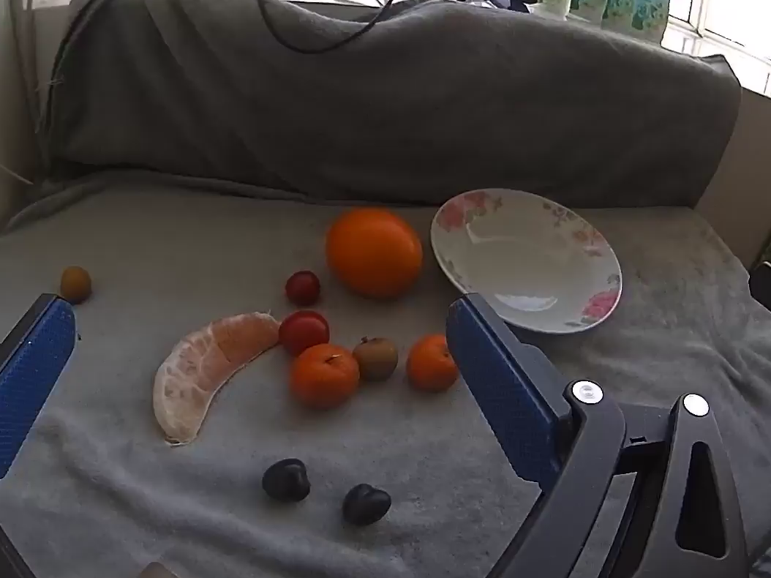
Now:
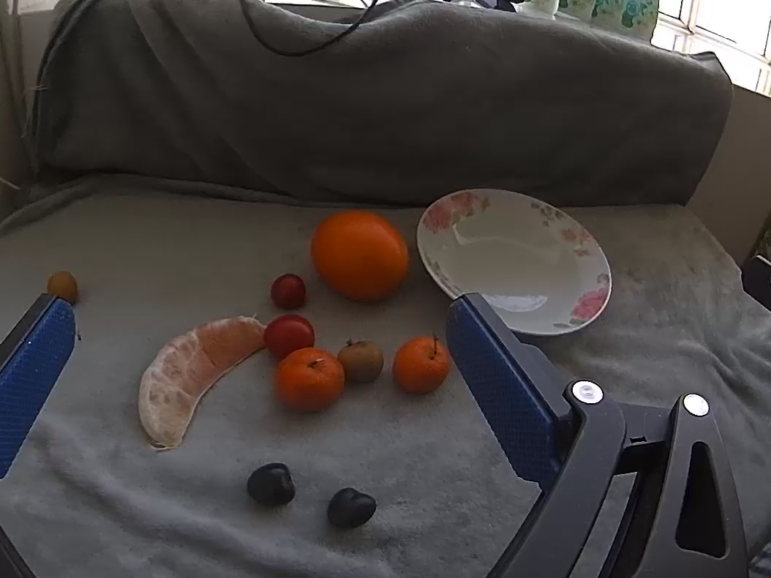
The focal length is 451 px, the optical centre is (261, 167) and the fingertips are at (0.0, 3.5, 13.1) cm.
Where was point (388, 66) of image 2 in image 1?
[403, 65]
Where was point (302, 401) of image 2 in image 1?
[317, 397]
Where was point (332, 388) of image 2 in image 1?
[347, 385]
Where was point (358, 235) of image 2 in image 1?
[372, 233]
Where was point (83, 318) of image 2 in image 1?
[87, 317]
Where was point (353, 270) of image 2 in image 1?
[367, 267]
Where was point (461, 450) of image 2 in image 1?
[472, 447]
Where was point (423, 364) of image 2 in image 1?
[437, 361]
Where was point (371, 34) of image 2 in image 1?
[387, 32]
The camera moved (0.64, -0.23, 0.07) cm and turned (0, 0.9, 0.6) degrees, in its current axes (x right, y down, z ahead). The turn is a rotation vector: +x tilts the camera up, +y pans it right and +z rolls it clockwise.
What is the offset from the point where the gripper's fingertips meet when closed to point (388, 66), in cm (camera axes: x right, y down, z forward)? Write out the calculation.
In image 1: (403, 65)
Lens distortion: small
With the camera's turn undone = (403, 65) rotated by (0, -0.9, -0.6) degrees = (394, 64)
Shift in x = 394 - 388 = 6 px, too small to triangulate
Depth: about 34.9 cm
Right of the camera: about 10.4 cm
Down from the camera: about -8.2 cm
Offset = (right, down, depth) - fingertips = (10.4, -8.2, 34.9) - (0.0, 3.5, 13.1) = (10.4, -11.7, 21.8) cm
Would closing now pinch that exact spot? no
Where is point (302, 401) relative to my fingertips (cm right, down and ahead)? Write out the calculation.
In image 1: (317, 397)
Lens distortion: too large to triangulate
Depth: about 23.2 cm
Right of the camera: about 2.4 cm
Down from the camera: about 13.4 cm
Offset = (right, down, depth) - fingertips = (2.4, 13.4, 23.2) - (0.0, 3.5, 13.1) = (2.4, 9.9, 10.1) cm
Would closing now pinch that exact spot? no
